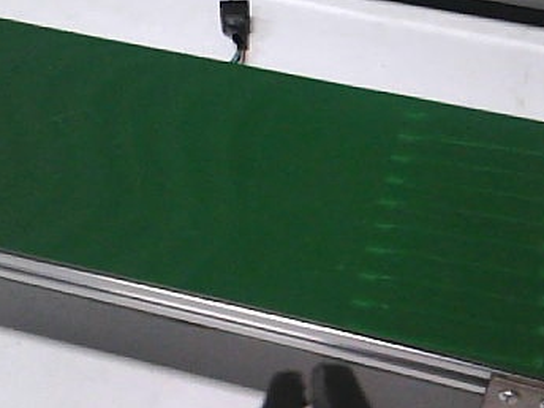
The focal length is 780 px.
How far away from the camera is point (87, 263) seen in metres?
0.341

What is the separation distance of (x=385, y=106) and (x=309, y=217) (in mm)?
83

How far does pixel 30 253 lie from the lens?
0.346m

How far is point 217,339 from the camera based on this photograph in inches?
13.62

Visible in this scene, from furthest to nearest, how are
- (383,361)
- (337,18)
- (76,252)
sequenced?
(337,18) → (76,252) → (383,361)

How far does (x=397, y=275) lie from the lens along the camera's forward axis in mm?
331

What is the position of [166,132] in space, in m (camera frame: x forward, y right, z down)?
(0.392, -0.052, -0.036)

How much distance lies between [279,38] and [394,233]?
24.3cm

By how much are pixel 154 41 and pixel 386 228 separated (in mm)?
271

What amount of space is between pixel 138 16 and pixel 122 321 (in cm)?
28.2

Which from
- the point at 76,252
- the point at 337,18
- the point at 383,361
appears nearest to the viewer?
the point at 383,361

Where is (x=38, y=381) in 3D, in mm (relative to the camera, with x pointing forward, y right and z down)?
(384, -113, 86)

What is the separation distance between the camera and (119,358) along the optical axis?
390 mm

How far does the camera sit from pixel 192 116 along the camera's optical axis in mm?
398

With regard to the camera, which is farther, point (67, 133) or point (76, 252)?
point (67, 133)

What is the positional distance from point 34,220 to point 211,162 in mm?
85

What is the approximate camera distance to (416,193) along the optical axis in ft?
1.181

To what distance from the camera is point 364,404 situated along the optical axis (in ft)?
0.332

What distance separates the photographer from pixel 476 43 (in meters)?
0.538

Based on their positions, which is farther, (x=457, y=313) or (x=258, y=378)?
(x=258, y=378)

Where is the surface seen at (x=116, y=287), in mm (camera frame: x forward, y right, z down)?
(339, -67, 36)

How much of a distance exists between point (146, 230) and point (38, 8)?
29.4cm

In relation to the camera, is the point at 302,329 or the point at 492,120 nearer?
the point at 302,329
